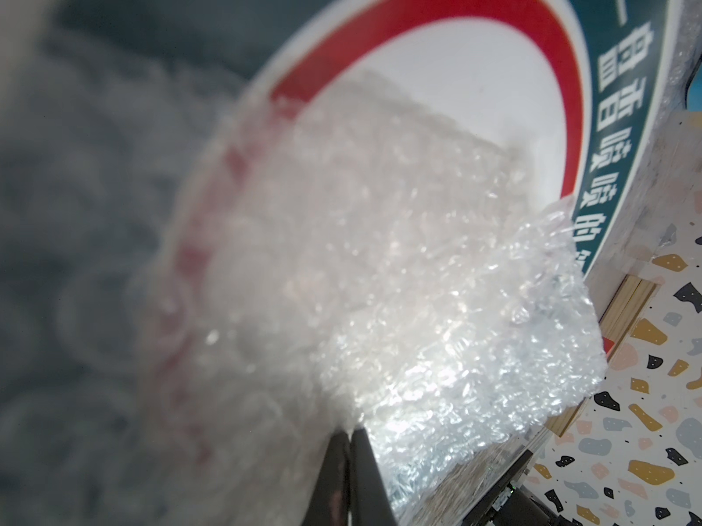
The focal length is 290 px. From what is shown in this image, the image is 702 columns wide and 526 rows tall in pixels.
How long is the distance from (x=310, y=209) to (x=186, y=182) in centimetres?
2.2

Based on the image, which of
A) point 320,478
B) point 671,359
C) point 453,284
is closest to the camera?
point 320,478

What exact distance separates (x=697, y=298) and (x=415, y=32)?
0.698 m

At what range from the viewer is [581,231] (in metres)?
0.168

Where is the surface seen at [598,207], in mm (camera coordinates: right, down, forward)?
(142, -30, 168)

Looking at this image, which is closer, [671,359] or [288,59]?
[288,59]

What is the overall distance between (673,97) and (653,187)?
9.5 centimetres

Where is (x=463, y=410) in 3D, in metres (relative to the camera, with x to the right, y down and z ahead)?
(0.045, 0.055, 0.116)

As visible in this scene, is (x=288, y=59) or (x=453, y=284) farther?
(x=453, y=284)

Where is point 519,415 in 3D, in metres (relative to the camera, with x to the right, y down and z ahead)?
(0.077, 0.066, 0.134)

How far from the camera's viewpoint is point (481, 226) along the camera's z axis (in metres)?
0.090

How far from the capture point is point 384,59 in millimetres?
58

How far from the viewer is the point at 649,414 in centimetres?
52.4

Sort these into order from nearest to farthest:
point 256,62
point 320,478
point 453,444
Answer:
point 256,62 → point 320,478 → point 453,444

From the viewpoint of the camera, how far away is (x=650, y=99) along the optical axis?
148mm

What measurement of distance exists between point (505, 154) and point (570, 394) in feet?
0.402

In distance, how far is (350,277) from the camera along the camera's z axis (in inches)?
2.83

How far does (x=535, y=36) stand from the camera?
0.080 m

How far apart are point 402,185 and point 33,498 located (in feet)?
0.302

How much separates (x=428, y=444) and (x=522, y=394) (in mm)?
51

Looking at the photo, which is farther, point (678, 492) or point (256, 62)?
point (678, 492)

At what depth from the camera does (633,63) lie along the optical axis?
0.391ft

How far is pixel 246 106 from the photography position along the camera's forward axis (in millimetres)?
49
